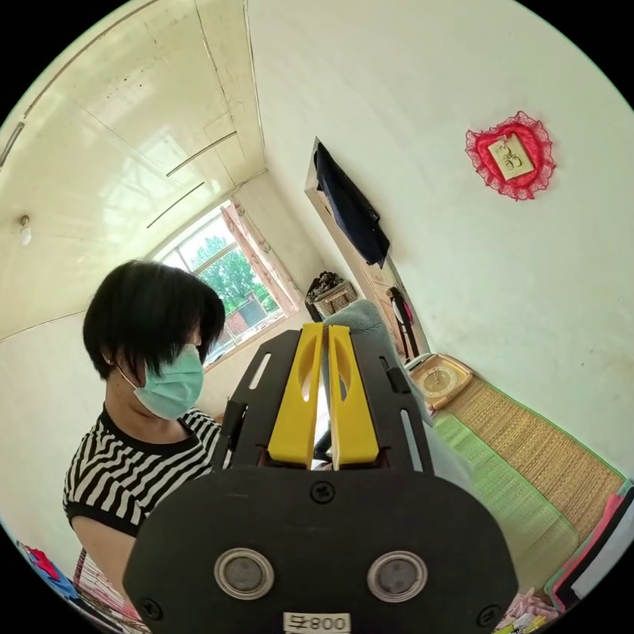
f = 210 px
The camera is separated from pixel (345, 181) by 1243 millimeters.
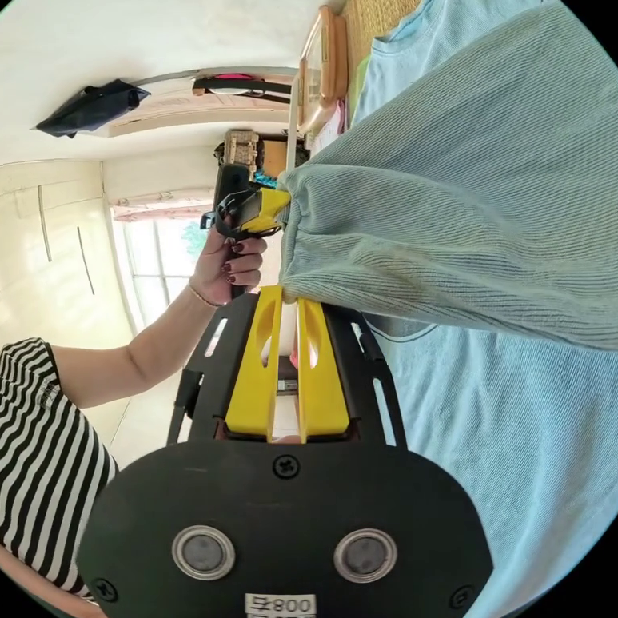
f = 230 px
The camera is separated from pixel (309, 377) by 76 millimeters.
